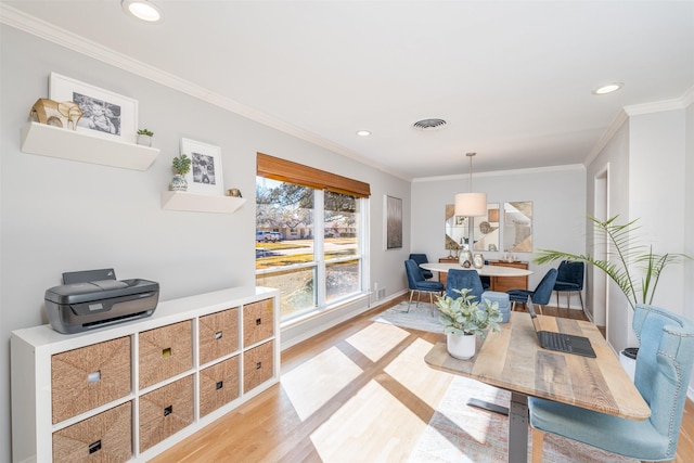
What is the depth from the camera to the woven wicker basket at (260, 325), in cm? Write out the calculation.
Edge pixels: (272, 298), (244, 346)
True span across the view ≈ 44.7 cm
Apparent span = sqrt((272 - 244)^2 + (346 - 298)^2) = 56 px
Focal length ≈ 320 px
Distance = focal length * true span / apparent span = 320 * 44.7 / 56 = 255.4 cm
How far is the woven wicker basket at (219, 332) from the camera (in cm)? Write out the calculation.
Edge pixels: (237, 308), (200, 364)
True span across the view ≈ 47.1 cm
Apparent span = sqrt((237 - 200)^2 + (364 - 308)^2) = 67 px
Distance = focal length * true span / apparent span = 320 * 47.1 / 67 = 225.0 cm
